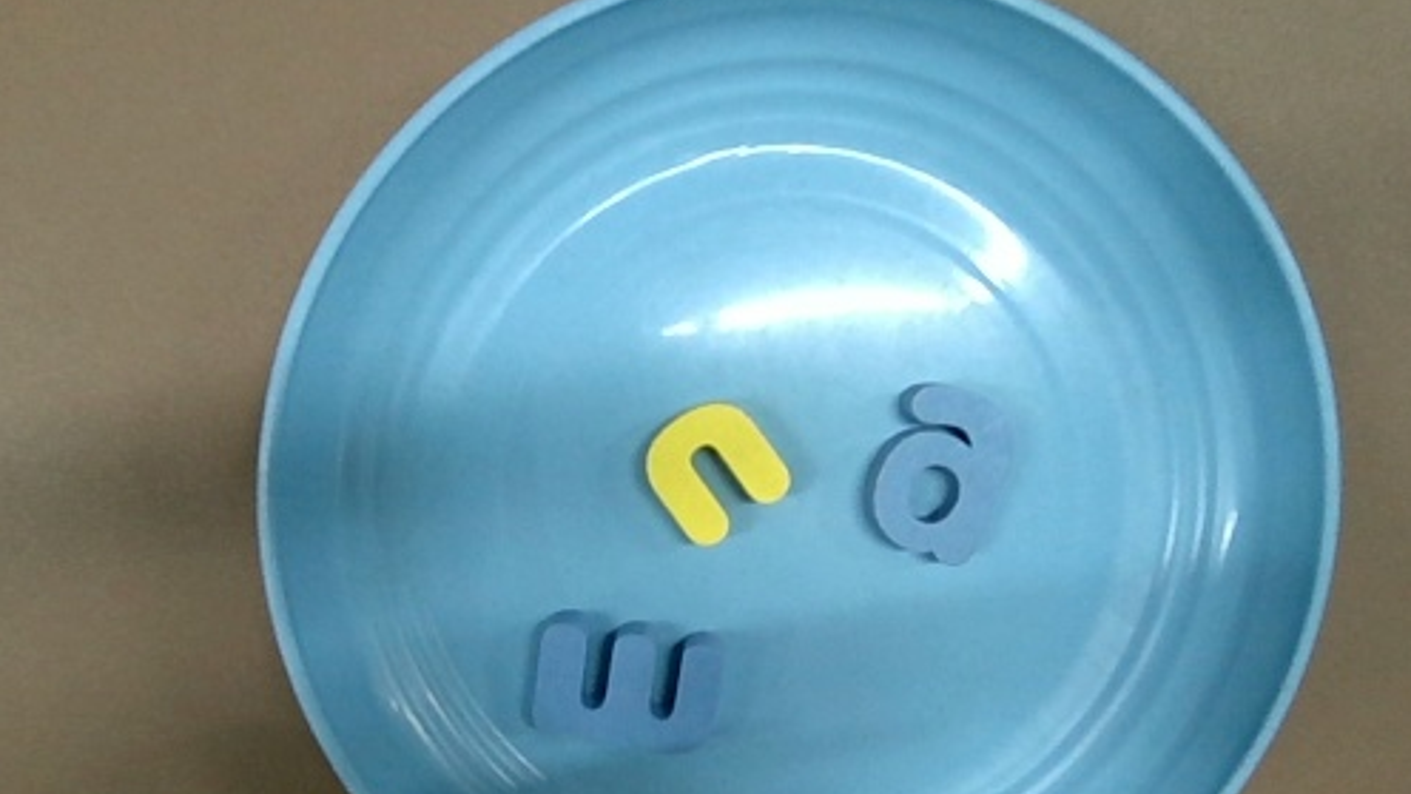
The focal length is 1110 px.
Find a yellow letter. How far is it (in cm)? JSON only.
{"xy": [675, 465], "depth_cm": 21.0}
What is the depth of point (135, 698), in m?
0.224
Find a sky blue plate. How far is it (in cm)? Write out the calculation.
Location: (1130, 718)
Opposite edges: (293, 686), (1302, 282)
Span in the image = √((1302 - 293)² + (686 - 282)²) = 1087 px
True span ≈ 19.5 cm
Distance from the camera = focal length × true span / span in the image = 1110 × 19.5 / 1087 = 19.9 cm
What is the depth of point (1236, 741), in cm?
20.6
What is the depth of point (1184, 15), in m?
0.216
